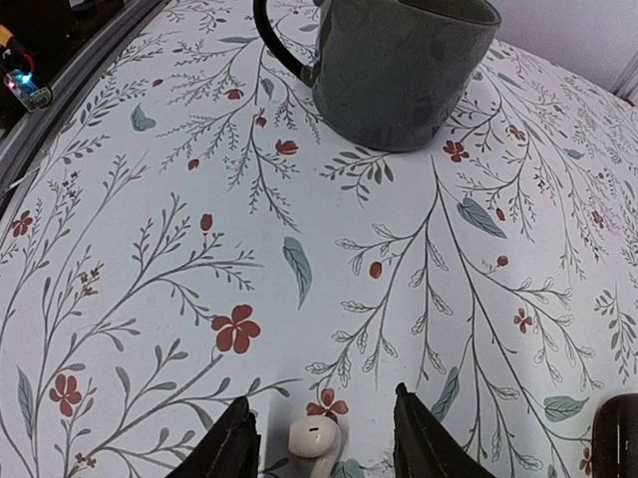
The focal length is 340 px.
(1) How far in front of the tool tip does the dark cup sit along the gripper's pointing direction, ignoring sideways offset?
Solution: 91 mm.
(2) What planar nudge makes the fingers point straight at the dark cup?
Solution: Right by 29 mm, up by 94 mm.
